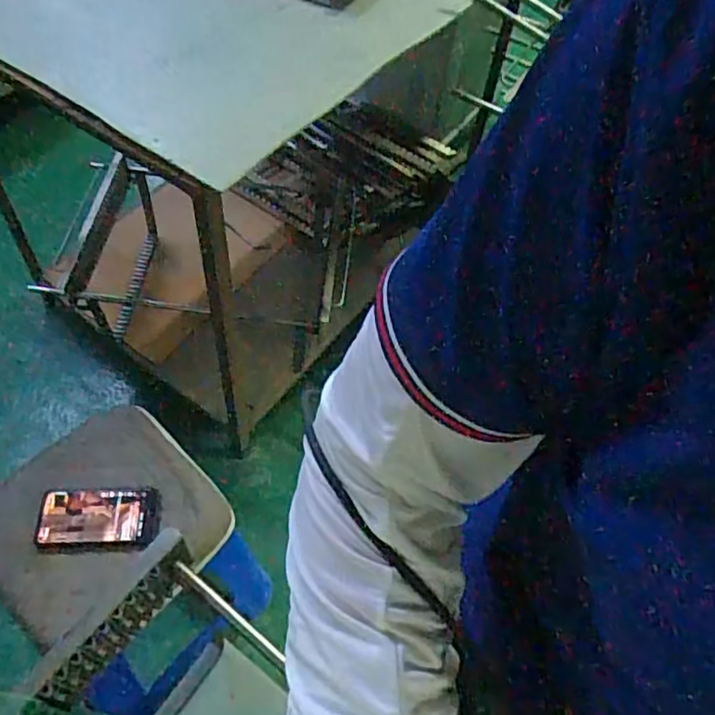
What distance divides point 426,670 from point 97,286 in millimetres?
1719

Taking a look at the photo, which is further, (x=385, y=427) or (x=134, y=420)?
(x=134, y=420)

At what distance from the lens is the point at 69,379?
155.2 centimetres

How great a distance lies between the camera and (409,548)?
30.7 centimetres

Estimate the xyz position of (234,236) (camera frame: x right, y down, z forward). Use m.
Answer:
(-0.343, -0.336, 1.695)

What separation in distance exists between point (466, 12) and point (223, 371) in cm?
87.9

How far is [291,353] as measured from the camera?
145.8cm

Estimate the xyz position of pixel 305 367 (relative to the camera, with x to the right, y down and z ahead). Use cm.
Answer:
(-12.7, 2.4, 150.7)

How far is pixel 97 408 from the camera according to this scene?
155.1 cm

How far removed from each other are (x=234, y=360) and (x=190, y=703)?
779mm

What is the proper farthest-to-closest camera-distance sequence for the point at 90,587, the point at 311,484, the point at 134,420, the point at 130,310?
the point at 130,310
the point at 134,420
the point at 90,587
the point at 311,484

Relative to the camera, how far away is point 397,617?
30.0 cm

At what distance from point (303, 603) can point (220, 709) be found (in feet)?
1.604

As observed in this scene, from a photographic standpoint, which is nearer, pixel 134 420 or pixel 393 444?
pixel 393 444

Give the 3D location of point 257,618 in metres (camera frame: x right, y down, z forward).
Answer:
(-0.187, 0.479, 1.187)

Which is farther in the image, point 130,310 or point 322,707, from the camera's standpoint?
point 130,310

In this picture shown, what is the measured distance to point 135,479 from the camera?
36.57 inches

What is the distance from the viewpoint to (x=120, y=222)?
1.704m

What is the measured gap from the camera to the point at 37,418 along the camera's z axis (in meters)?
1.501

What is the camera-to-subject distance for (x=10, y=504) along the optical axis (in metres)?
0.890

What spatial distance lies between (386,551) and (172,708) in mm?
546

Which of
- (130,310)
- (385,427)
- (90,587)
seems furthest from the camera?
(130,310)

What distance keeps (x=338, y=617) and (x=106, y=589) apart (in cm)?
66.2
